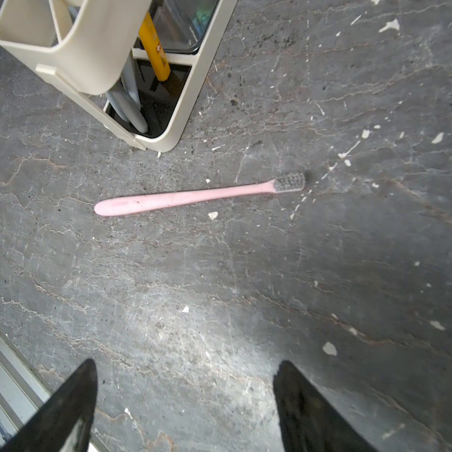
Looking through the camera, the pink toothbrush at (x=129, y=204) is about 22.5 centimeters away.
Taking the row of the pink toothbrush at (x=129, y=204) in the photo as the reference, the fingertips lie below it.
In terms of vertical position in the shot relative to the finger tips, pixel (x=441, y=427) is further down.
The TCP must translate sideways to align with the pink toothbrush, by 5.6 centimeters left.
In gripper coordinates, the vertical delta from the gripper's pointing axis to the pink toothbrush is 0.3 centimeters up.
